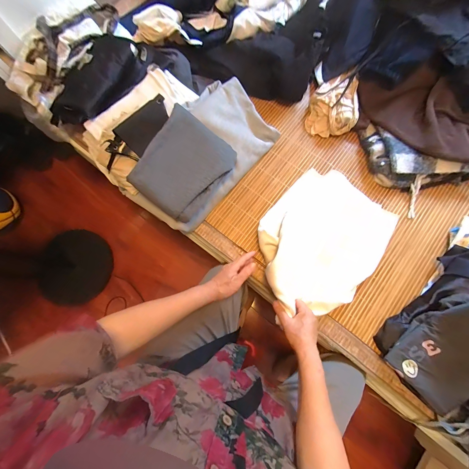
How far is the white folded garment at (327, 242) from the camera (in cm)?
59.9
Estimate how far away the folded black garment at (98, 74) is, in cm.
63.7
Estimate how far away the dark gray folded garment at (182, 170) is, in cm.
56.3
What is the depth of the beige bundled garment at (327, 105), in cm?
69.9
